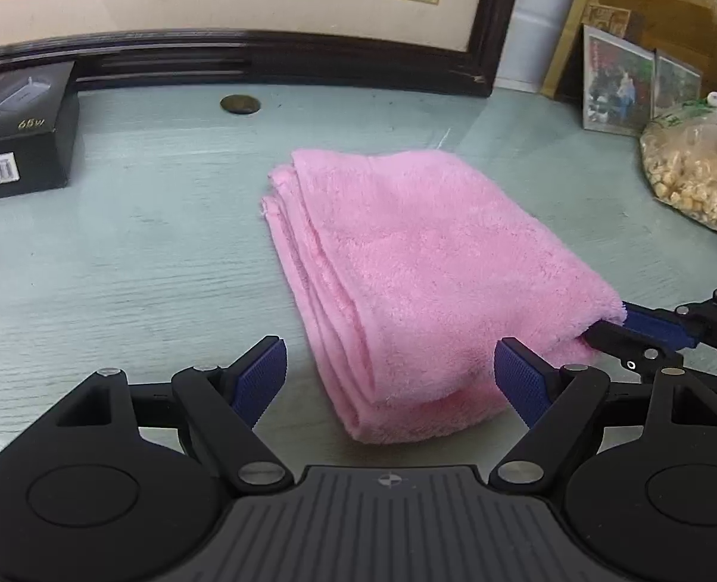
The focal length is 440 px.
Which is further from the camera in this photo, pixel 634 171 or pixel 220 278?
pixel 634 171

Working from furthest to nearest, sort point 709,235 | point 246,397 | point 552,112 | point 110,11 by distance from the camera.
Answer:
point 552,112 → point 709,235 → point 110,11 → point 246,397

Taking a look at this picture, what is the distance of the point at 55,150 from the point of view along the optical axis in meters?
0.217

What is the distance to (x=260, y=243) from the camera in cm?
25.4

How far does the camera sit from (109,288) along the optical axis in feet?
0.692

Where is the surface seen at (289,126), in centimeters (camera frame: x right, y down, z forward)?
(-5.6, -13.0, 33.6)

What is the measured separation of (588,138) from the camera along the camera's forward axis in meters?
0.469

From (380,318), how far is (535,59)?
51.0cm

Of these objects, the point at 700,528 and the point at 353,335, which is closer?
the point at 700,528

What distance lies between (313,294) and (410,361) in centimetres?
6.6

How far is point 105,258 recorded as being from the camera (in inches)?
8.68

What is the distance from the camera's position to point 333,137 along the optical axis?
339 mm

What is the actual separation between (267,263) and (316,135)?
0.139 metres

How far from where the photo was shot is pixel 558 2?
454 millimetres

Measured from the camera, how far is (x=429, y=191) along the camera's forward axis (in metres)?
0.250

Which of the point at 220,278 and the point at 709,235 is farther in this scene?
the point at 709,235

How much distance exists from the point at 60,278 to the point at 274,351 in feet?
0.513

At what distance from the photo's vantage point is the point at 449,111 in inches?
16.26

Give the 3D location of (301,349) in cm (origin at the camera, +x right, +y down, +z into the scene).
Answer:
(-2.8, 2.9, 21.9)

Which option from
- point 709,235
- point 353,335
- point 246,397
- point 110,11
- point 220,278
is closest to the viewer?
point 246,397

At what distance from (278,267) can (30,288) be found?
0.477 feet

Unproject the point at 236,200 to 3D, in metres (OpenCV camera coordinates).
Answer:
(-0.078, -0.056, 0.271)

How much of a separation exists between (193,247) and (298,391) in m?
0.103
